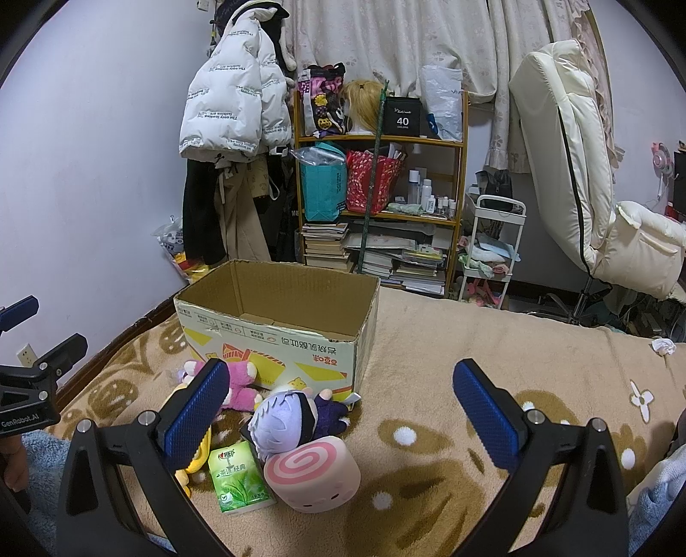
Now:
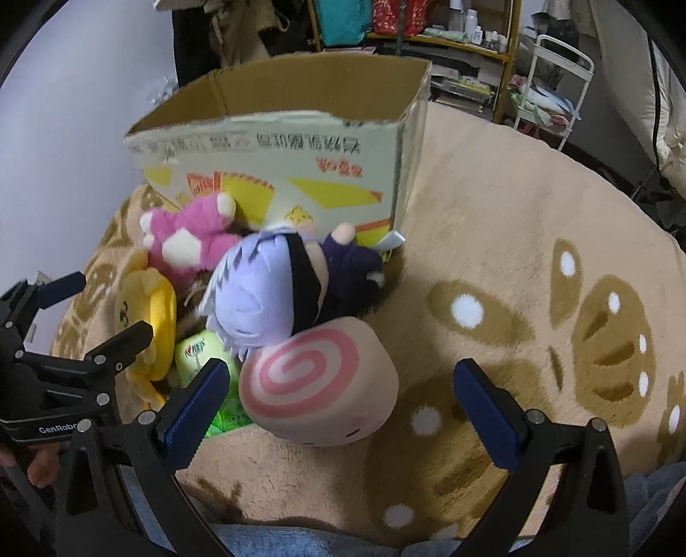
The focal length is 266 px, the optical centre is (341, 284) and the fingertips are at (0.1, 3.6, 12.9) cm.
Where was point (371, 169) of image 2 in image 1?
[341, 362]
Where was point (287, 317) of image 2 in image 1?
[297, 436]
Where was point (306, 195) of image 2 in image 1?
[305, 372]
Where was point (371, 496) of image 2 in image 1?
[350, 551]
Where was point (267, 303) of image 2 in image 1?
[288, 426]
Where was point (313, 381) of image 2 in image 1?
[311, 465]
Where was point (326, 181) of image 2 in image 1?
[317, 366]
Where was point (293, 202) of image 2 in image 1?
[295, 375]
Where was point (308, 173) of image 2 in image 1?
[307, 361]
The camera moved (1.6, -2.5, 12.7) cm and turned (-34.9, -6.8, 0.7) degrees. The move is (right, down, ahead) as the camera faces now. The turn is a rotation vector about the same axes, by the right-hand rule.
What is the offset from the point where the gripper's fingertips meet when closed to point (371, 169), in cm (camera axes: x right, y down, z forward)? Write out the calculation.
Same point in image 1: (341, 362)
Lens distortion: too large to triangulate
Depth by eye ≈ 11.9 cm
Right of the camera ≈ 1.5 cm
Down from the camera ≈ -5.6 cm
Offset = (right, down, depth) − fingertips = (1.5, -5.6, 11.9) − (0.1, 3.6, 12.9) = (1.4, -9.2, -1.0) cm
Would closing now pinch that exact spot? no
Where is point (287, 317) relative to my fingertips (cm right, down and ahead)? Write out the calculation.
Same point in image 1: (297, 436)
Lens distortion: too large to triangulate
Depth by eye ≈ 12.7 cm
Right of the camera = (x − centre x) × depth / focal length = (287 − 341) × 12.7 / 266 = -2.6 cm
Down from the camera = (y − centre y) × depth / focal length = (317 − 284) × 12.7 / 266 = 1.6 cm
Offset = (right, down, depth) − fingertips = (-2.6, 1.6, 12.7) − (0.1, 3.6, 12.9) = (-2.7, -2.0, -0.2) cm
Would closing now pinch that exact spot? no
